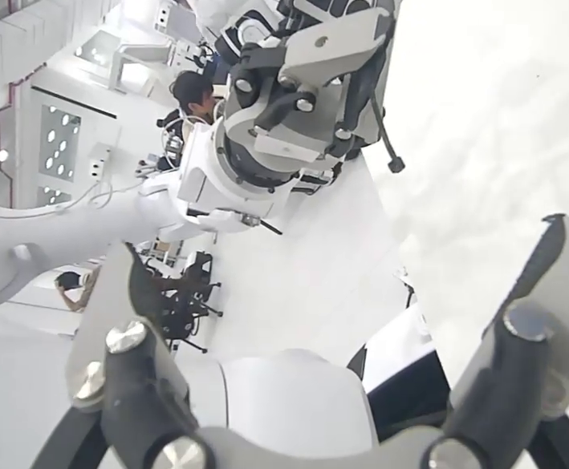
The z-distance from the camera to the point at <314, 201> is 2.40 metres.
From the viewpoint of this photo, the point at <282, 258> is 2.72 metres away.
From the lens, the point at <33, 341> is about 0.41 metres away.
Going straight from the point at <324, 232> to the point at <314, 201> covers 0.33 metres.
